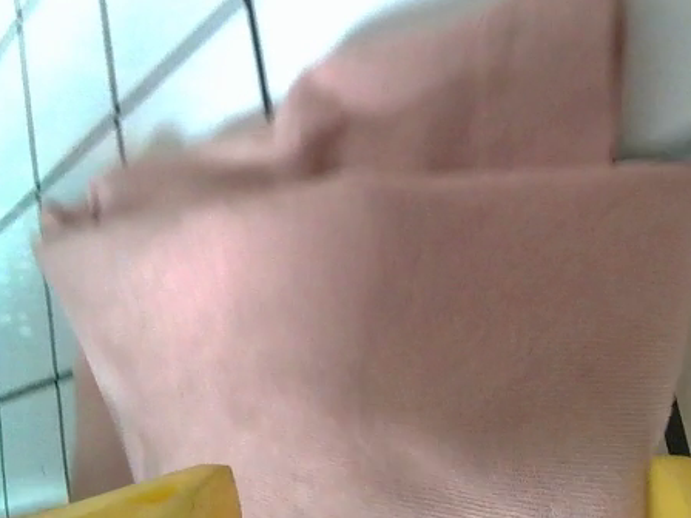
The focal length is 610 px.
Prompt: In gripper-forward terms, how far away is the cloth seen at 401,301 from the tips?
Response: 5.2 cm

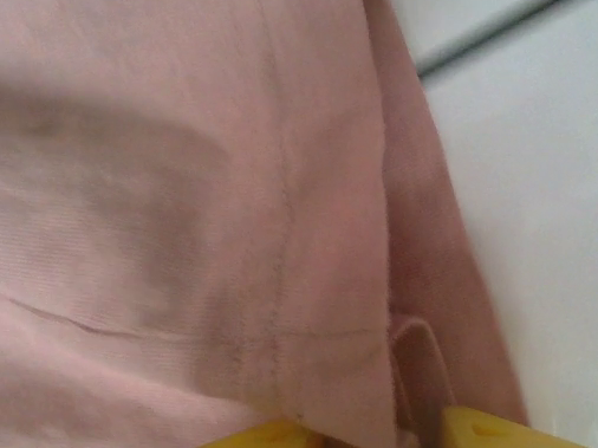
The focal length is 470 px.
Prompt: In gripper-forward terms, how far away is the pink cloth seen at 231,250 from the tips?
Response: 2.1 cm

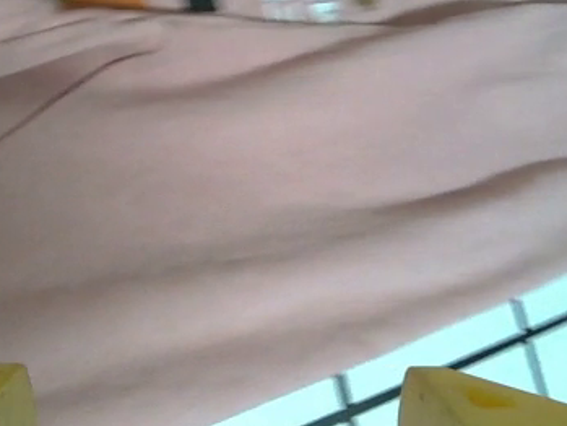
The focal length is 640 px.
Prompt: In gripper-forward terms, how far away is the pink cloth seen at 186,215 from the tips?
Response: 9.6 cm

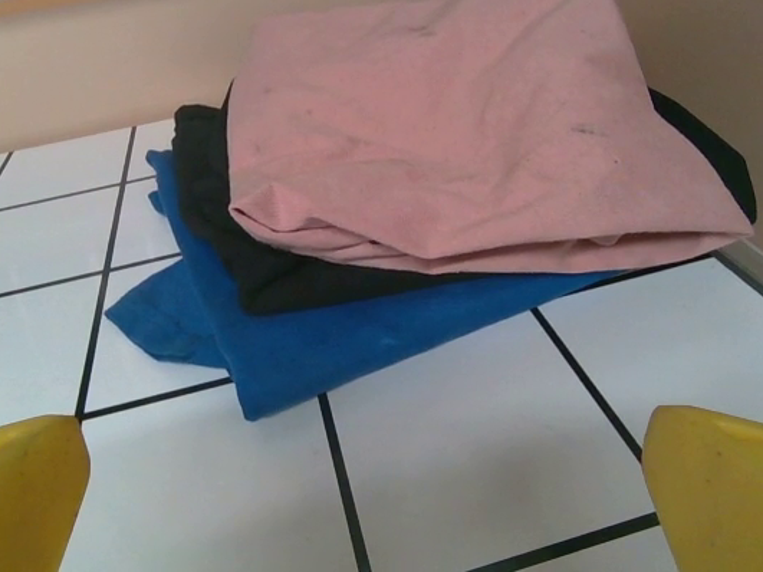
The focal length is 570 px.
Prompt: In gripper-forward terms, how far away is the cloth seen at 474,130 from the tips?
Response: 18.2 cm

